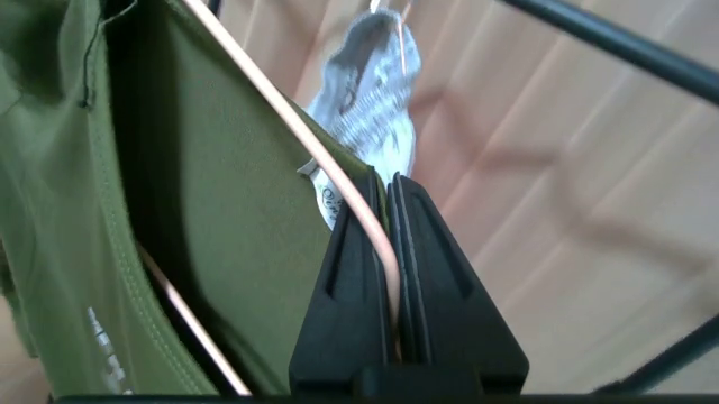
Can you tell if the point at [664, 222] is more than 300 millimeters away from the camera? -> yes
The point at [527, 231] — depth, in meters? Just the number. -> 0.604
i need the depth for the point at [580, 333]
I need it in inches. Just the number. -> 24.6
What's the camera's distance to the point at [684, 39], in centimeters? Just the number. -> 44.2
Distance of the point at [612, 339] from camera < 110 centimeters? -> yes
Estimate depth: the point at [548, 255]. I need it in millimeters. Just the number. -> 599
